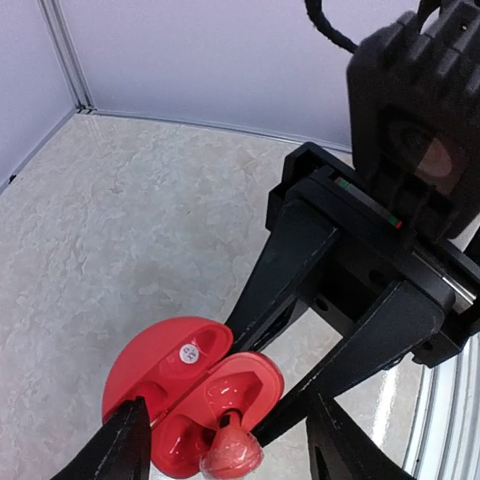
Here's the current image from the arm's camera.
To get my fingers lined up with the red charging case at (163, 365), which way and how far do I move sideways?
1.7 cm to the left
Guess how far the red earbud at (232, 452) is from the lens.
~7.9 cm
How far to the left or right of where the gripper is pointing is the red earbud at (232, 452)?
0.1 cm to the right
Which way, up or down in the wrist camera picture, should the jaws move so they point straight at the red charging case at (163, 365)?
Up
